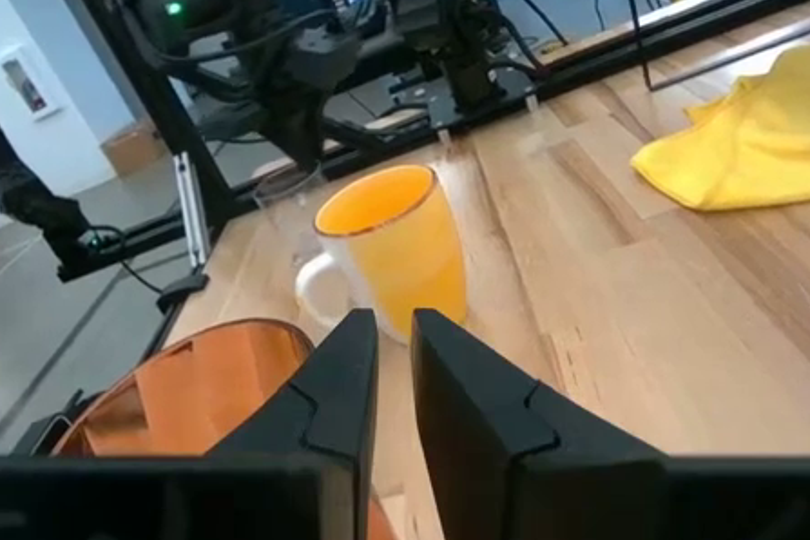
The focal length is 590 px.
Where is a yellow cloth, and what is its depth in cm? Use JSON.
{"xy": [787, 144], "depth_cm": 39.6}
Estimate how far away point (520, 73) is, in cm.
72.4
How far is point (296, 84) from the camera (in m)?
0.522
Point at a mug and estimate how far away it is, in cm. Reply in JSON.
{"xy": [383, 223], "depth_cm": 34.8}
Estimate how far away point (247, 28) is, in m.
0.497
